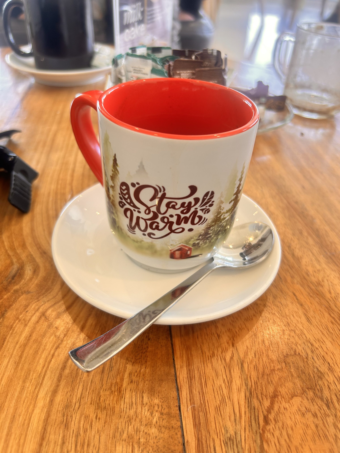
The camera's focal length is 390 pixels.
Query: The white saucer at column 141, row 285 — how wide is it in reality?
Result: 12.8cm
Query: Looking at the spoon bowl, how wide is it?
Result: 2.7cm
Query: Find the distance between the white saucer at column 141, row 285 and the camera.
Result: 22.9cm
